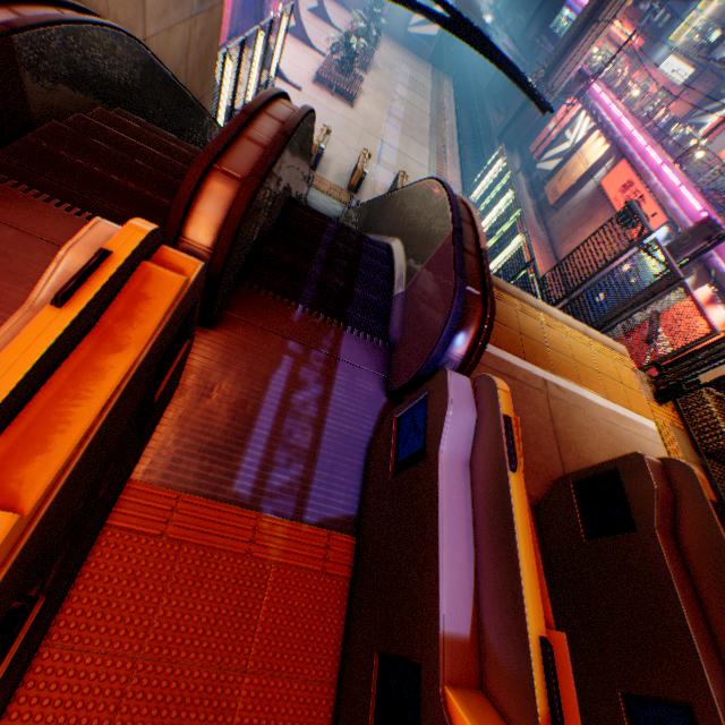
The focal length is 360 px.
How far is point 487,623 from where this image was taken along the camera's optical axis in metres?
1.51

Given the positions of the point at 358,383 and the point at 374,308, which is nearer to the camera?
the point at 358,383

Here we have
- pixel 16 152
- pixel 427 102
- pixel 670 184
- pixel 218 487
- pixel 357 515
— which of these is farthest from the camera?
pixel 427 102

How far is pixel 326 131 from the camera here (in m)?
16.3

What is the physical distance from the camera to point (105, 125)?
360 centimetres

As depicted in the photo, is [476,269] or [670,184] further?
[670,184]

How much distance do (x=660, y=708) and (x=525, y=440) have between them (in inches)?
81.3

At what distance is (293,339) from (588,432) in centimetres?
370

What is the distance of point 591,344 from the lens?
562 cm

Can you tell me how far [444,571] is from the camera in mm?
1607

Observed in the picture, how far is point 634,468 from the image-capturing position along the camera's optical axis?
2672mm

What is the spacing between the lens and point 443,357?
282 centimetres

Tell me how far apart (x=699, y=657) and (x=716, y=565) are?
543 millimetres

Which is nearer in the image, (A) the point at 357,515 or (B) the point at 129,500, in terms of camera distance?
(B) the point at 129,500

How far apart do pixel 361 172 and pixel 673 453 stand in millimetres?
15269

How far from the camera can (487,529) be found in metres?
1.70

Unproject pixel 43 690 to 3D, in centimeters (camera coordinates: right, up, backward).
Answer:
(-136, -140, -155)

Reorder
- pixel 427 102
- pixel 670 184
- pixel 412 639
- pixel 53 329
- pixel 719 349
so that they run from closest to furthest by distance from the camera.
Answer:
pixel 53 329 < pixel 412 639 < pixel 719 349 < pixel 670 184 < pixel 427 102

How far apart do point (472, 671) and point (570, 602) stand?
5.94 feet

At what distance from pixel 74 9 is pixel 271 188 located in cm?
269

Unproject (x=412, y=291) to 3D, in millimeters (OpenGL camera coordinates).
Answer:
(503, 706, -3617)

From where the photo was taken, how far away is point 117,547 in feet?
6.22

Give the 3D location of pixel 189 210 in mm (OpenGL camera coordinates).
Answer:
(-1060, 935, -2225)
